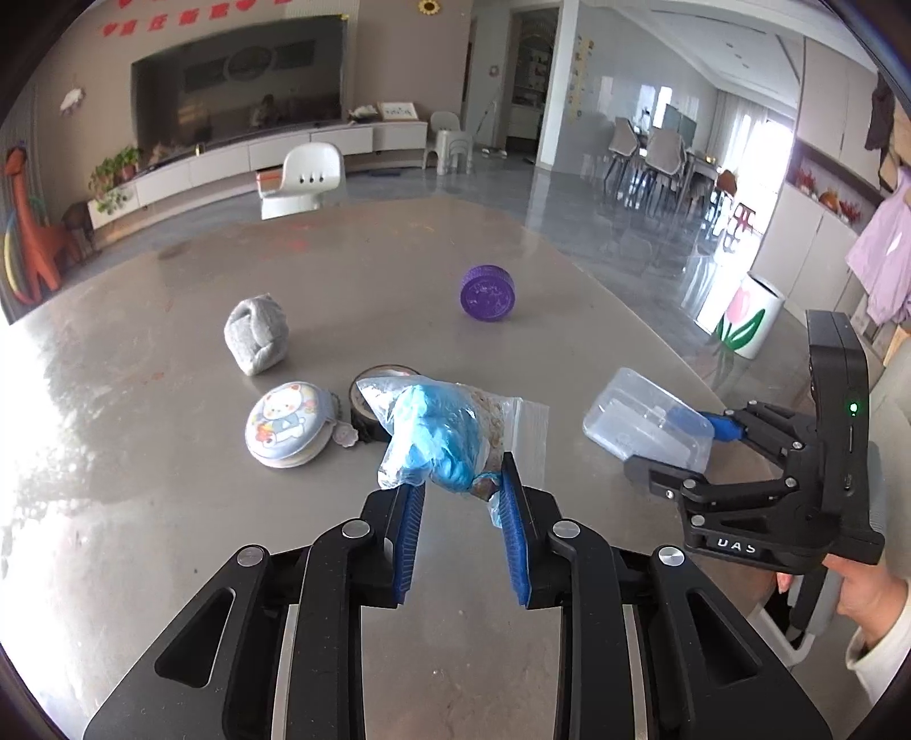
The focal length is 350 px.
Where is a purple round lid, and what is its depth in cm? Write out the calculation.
Pixel: (488, 295)
Edges: (487, 264), (487, 321)
Span in pixels = 321 - 264 = 57 px
True span ≈ 4.9 cm
Depth = focal length * true span / span in pixels = 350 * 4.9 / 57 = 30.1 cm
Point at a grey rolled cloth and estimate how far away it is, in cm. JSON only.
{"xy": [257, 334], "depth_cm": 20.6}
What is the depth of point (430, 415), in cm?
10.8
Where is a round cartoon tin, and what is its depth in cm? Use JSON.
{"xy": [288, 424], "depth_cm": 18.5}
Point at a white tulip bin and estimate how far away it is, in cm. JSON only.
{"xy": [746, 319], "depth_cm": 101.1}
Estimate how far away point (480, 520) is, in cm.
17.3
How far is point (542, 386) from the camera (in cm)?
25.0
